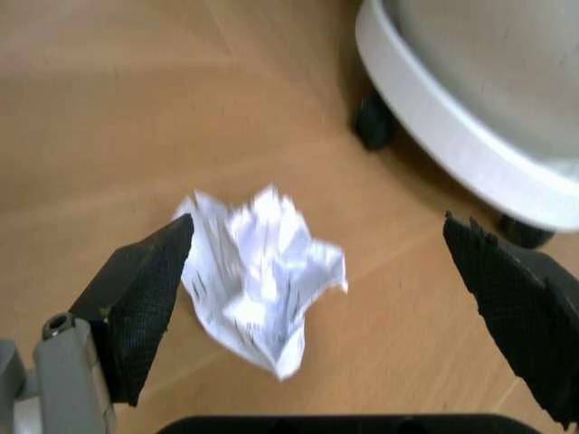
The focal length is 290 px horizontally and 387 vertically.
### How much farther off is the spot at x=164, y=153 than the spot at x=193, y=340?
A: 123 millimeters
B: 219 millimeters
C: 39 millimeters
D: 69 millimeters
D: 69 millimeters

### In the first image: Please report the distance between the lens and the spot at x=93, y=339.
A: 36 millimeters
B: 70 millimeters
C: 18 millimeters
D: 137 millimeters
B: 70 millimeters

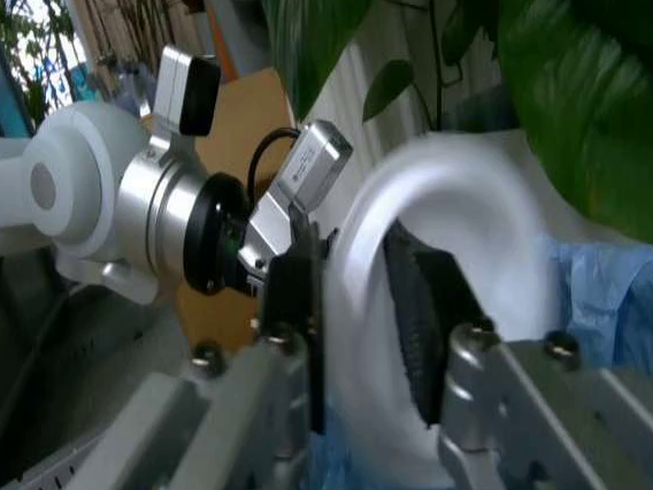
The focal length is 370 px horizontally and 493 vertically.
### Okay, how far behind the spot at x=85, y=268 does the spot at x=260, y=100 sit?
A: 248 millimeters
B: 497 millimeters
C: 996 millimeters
B: 497 millimeters

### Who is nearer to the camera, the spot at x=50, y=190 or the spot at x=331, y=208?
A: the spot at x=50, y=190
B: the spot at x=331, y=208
A: the spot at x=50, y=190

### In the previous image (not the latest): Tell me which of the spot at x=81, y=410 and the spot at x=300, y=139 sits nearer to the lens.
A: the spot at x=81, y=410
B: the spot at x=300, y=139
A: the spot at x=81, y=410

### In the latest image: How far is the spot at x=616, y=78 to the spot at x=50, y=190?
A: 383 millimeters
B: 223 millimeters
A: 383 millimeters

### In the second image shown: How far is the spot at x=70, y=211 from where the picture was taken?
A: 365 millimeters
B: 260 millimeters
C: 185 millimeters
B: 260 millimeters

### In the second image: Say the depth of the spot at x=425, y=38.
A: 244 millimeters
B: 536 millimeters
B: 536 millimeters

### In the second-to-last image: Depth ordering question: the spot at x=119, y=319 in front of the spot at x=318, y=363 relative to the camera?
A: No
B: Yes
B: Yes

